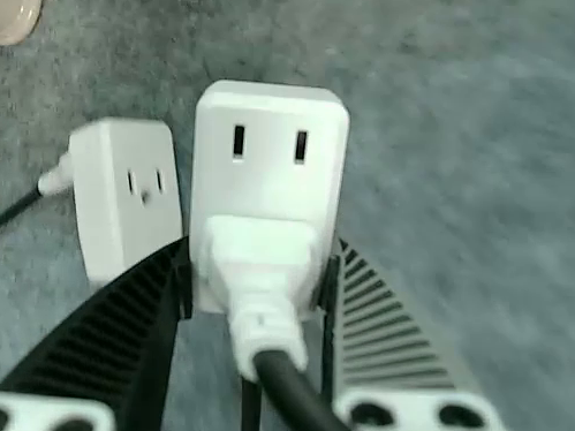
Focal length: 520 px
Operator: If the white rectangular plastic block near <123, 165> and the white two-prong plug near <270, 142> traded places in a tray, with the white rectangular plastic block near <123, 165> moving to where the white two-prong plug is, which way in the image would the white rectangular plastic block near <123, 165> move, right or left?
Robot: Right
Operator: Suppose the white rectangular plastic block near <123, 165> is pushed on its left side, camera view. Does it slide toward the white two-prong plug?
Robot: Yes
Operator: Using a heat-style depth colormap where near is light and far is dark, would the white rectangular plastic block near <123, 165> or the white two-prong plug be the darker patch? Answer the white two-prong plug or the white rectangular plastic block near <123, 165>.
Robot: The white rectangular plastic block
